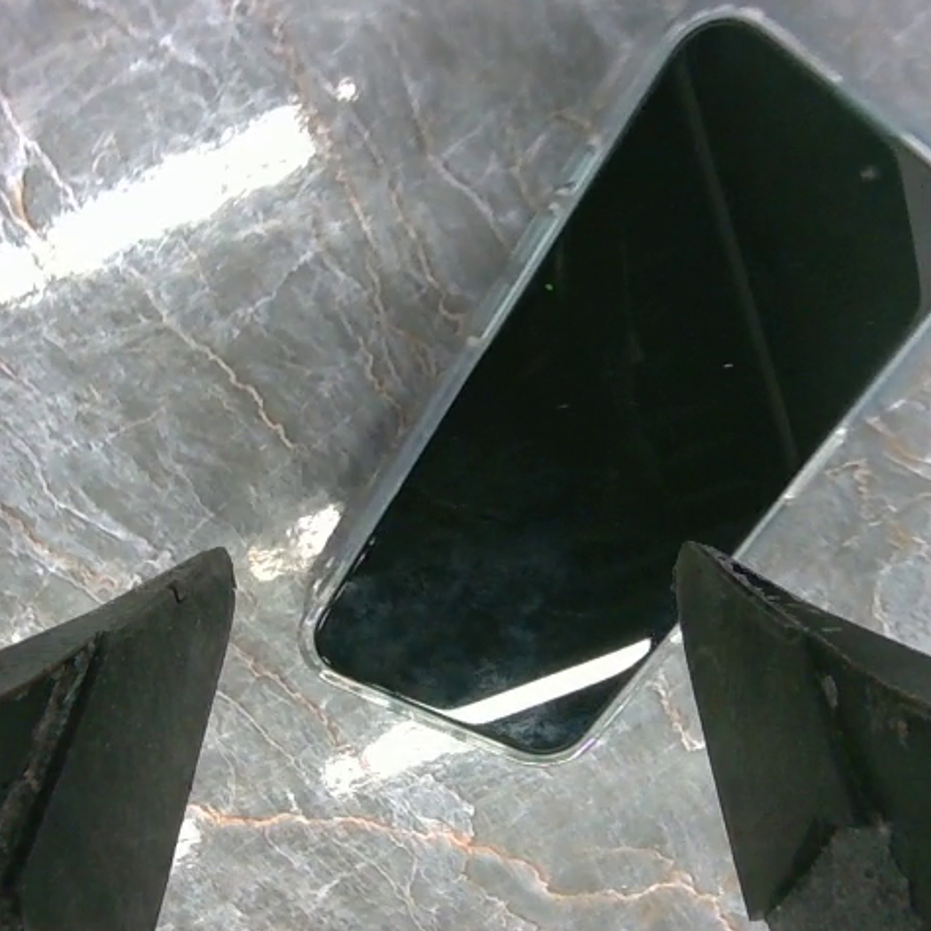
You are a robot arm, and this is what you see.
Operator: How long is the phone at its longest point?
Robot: ~14.6 cm
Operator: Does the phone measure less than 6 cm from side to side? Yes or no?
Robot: no
